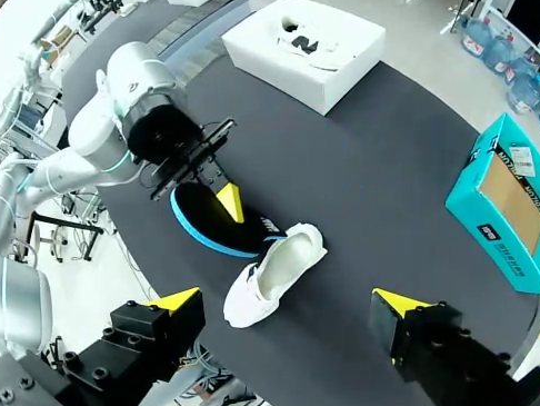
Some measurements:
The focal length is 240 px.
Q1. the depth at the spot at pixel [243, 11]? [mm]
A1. approximately 960 millimetres

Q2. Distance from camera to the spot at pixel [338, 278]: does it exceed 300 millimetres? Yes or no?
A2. yes

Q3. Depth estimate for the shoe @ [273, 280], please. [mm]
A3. approximately 430 millimetres

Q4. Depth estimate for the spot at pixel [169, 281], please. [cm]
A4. approximately 57.9 centimetres

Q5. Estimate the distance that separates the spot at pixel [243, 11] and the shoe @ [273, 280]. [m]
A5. approximately 1.322 metres

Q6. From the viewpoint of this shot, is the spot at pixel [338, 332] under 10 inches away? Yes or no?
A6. no

